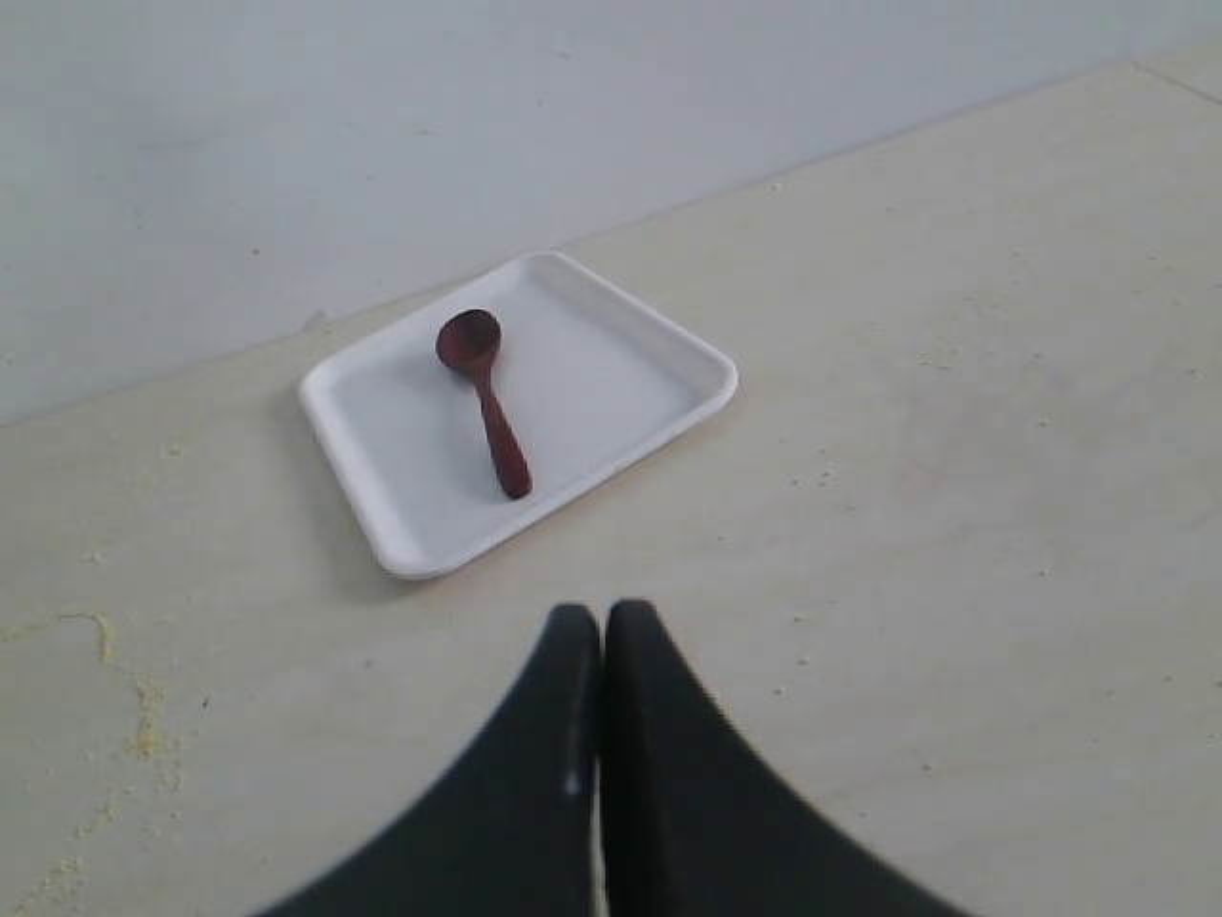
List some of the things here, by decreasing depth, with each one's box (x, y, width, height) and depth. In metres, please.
1. brown wooden spoon: [435, 309, 98, 190]; 0.575 m
2. white plastic tray: [300, 252, 437, 327]; 0.522 m

